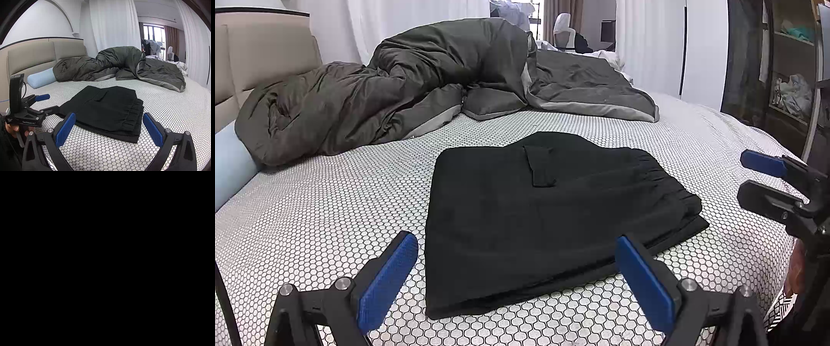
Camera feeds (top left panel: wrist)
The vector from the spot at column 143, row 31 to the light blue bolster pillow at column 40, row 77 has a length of 4690 mm.
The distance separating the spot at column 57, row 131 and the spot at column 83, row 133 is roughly 148 mm.
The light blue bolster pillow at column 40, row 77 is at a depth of 669 mm.
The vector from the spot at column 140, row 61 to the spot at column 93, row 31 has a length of 1836 mm.
